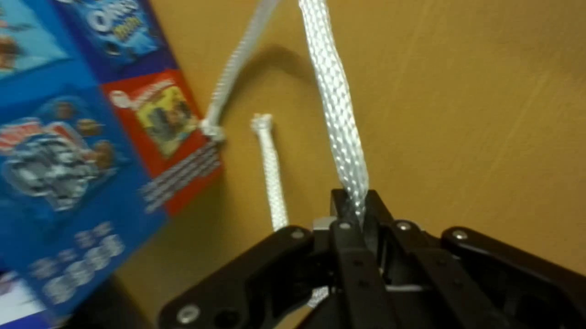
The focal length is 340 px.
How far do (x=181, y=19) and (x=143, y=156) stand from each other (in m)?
0.15

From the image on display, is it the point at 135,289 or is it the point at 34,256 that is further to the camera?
the point at 135,289

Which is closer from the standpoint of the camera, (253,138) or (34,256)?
(34,256)

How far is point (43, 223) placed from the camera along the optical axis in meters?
0.19

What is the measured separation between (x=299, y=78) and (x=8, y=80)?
217mm

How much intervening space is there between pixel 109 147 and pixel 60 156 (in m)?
0.04

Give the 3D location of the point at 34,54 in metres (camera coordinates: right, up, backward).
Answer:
(-0.165, 0.071, -0.214)

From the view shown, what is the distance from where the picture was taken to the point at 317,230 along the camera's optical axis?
133 millimetres

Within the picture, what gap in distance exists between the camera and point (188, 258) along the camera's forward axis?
455 millimetres

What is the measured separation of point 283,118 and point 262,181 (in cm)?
7.9

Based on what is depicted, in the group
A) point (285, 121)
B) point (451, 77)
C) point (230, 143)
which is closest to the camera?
point (451, 77)

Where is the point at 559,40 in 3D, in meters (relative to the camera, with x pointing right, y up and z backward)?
(0.204, 0.097, -0.259)

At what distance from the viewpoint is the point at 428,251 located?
10.4cm

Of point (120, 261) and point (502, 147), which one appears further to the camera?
point (502, 147)

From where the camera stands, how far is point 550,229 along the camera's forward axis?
1.023ft

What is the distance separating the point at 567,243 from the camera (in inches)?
12.29

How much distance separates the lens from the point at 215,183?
0.40m

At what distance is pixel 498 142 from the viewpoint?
0.30 m

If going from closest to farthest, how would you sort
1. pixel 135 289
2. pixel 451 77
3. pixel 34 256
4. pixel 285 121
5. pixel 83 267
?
pixel 34 256 → pixel 83 267 → pixel 451 77 → pixel 285 121 → pixel 135 289

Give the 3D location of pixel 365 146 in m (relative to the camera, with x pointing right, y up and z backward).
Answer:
(0.070, 0.019, -0.333)

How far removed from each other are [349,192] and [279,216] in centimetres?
22.7

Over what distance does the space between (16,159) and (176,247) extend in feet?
0.94

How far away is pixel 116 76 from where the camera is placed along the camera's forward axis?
272 millimetres
